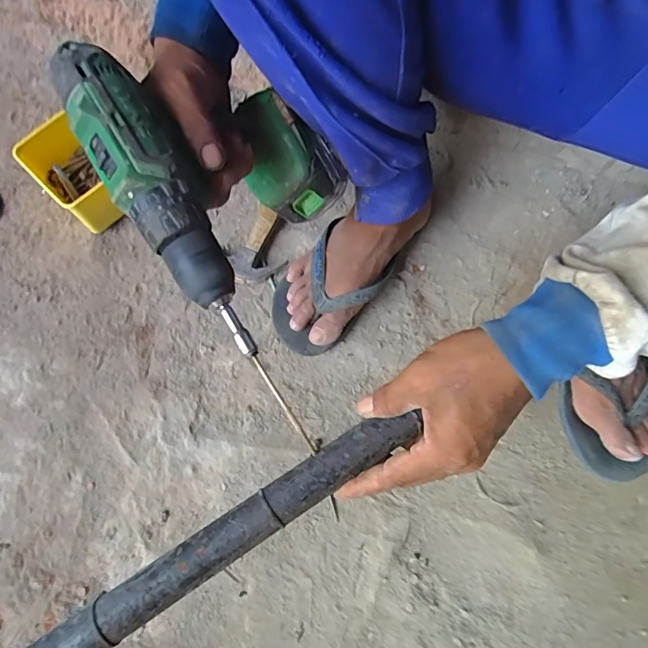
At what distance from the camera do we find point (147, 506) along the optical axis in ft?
1.67

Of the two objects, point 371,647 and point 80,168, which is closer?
point 371,647

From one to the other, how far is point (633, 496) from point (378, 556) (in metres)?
0.29

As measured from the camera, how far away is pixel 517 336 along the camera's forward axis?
267mm

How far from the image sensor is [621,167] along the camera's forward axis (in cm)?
56.3

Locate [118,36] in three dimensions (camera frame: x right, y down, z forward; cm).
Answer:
(-26.9, -37.5, 62.4)

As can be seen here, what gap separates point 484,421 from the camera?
0.27 metres

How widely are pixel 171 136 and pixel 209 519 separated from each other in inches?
16.13

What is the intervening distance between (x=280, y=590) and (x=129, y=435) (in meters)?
0.25

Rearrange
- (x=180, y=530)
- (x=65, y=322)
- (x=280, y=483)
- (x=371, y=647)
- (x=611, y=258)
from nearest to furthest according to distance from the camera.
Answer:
(x=611, y=258) → (x=280, y=483) → (x=371, y=647) → (x=180, y=530) → (x=65, y=322)

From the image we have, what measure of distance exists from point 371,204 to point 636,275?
11.16 inches

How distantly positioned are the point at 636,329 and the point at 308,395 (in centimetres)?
36.5

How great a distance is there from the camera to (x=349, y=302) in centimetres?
51.4

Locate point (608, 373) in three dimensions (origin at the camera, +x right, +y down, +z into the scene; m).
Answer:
(0.180, 0.032, 0.283)

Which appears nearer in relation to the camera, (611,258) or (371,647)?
(611,258)

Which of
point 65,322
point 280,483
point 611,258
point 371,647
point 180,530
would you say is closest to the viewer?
point 611,258

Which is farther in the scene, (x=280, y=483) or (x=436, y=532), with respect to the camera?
(x=436, y=532)

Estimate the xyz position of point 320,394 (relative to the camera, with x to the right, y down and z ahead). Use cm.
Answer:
(-0.4, 8.7, 54.2)

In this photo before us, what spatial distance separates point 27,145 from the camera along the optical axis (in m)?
0.56

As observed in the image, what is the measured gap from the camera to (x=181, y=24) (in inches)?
14.48

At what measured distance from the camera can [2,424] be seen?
53.7cm

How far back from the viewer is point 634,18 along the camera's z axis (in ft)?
1.05

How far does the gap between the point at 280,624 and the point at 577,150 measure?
2.129 feet
